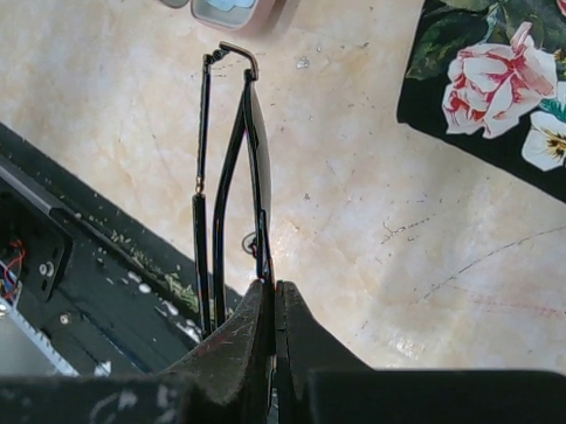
depth check: pixel 259,375 beyond pixel 130,234? Answer yes or no.
No
How far does pixel 0,369 lie from the point of view of this shot?
47.5 centimeters
I'm wondering how far pixel 0,369 is from pixel 345,266.
40.6 centimeters
Looking at this photo, what's the depth of pixel 345,266?
29.0 centimeters
Find the distance between pixel 255,1 and the camera.
31.1 centimeters
